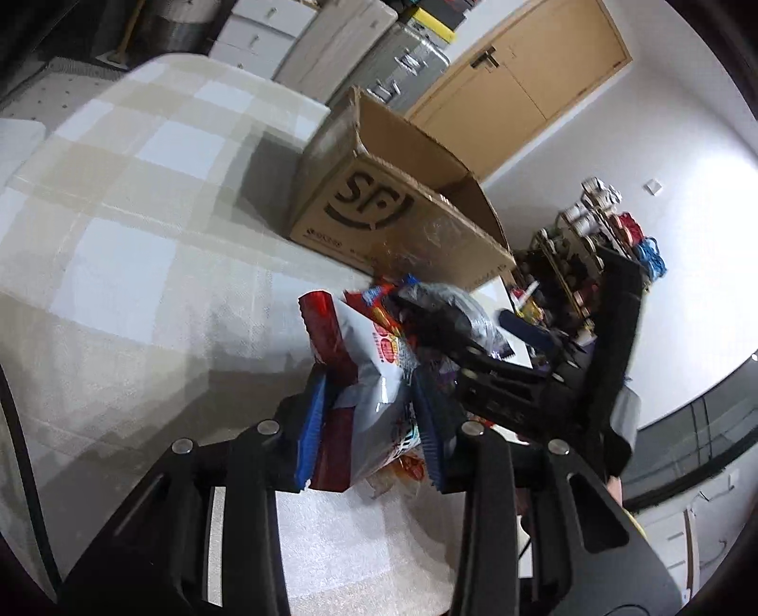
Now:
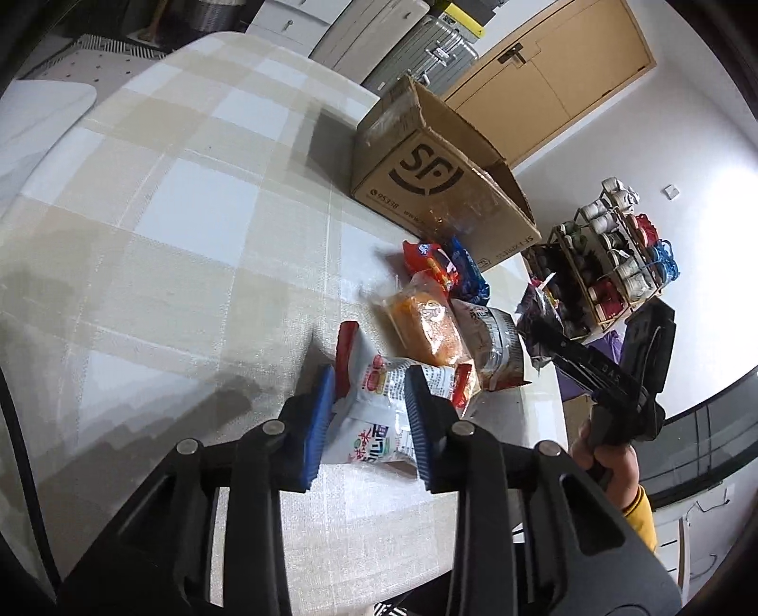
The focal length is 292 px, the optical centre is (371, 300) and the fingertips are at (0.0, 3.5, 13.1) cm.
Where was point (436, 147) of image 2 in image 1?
[376, 173]
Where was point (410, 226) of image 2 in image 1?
[361, 265]
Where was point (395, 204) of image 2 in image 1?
[338, 243]
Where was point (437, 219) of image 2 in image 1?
[390, 254]
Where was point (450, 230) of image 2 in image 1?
[407, 265]
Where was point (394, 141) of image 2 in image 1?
[327, 171]
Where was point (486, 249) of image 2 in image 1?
[454, 281]
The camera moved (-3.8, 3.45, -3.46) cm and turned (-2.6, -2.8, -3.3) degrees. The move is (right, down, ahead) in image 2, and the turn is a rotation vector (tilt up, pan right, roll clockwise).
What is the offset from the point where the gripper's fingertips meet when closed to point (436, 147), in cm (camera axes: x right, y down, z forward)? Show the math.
In image 1: (376, 173)
Lens distortion: too large to triangulate
Estimated depth ≈ 22.4 cm
Right of the camera ≈ 5.6 cm
Down from the camera ≈ -13.3 cm
From the fingertips = (right, down, depth) − fingertips = (5.6, -13.3, 22.4) − (0.0, 3.5, 13.1) = (5.6, -16.8, 9.3) cm
Would closing now pinch that exact spot? no
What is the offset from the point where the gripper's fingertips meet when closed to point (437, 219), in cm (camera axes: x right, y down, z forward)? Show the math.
In image 1: (390, 254)
Lens distortion: too large to triangulate
Estimated depth ≈ 29.9 cm
Right of the camera ≈ 7.0 cm
Down from the camera ≈ -8.6 cm
From the fingertips = (right, down, depth) − fingertips = (7.0, -8.6, 29.9) − (0.0, 3.5, 13.1) = (7.0, -12.1, 16.8) cm
Would closing now pinch that exact spot? no
